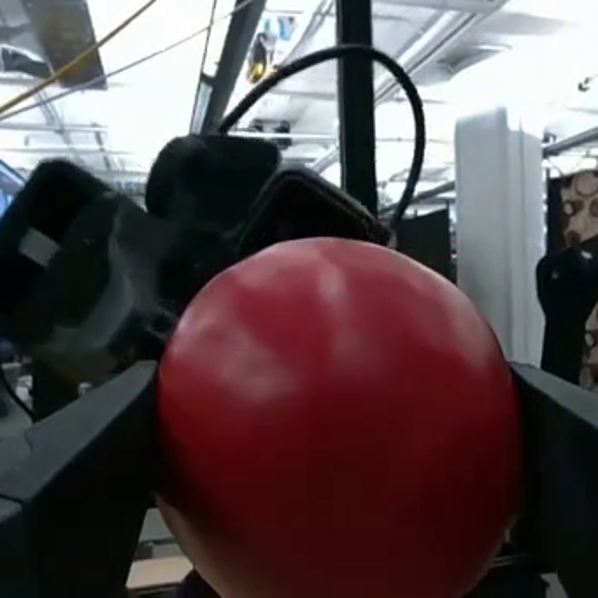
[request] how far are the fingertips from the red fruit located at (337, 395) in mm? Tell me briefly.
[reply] Close to 26 mm.
